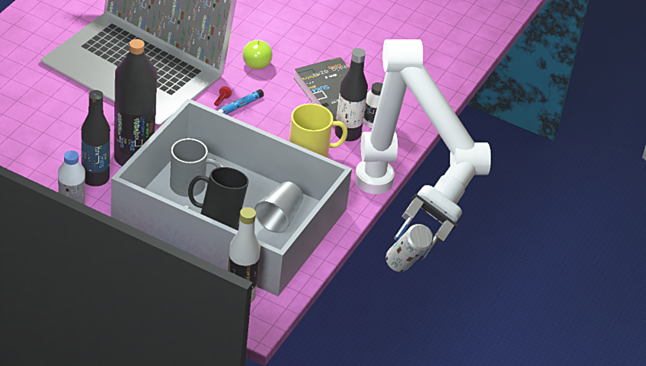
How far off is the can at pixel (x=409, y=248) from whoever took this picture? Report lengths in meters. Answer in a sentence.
It's roughly 3.41 m from the lens.
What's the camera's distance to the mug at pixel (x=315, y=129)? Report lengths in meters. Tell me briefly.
About 3.94 m from the camera.
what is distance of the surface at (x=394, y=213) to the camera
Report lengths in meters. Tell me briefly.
Estimated at 4.92 m.
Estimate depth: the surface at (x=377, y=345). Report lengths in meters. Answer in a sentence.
I'd estimate 4.57 m.
